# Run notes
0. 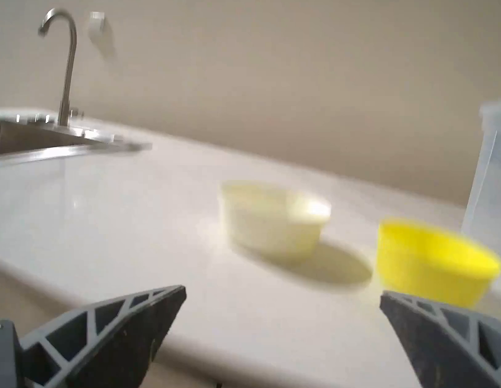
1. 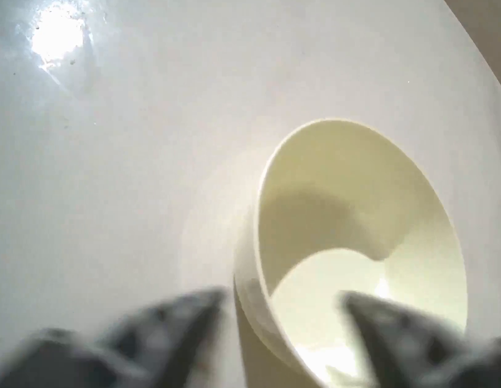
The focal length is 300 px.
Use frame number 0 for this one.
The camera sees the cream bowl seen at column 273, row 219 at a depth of 25 cm.
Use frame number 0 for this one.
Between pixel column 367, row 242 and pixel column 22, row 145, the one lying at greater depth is pixel column 22, row 145.
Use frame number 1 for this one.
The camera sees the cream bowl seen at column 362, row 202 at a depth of 17 cm.
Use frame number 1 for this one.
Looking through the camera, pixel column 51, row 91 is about 12 cm away.
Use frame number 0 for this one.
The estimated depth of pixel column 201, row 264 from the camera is 25 cm.
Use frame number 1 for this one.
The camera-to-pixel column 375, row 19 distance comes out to 31 cm.
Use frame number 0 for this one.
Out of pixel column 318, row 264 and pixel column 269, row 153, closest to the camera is pixel column 318, row 264.
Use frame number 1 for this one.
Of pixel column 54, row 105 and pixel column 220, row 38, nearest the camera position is pixel column 54, row 105.
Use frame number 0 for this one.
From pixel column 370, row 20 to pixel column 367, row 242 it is 101 cm.
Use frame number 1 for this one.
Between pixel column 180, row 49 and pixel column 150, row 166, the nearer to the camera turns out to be pixel column 150, row 166.
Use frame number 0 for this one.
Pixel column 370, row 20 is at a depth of 103 cm.
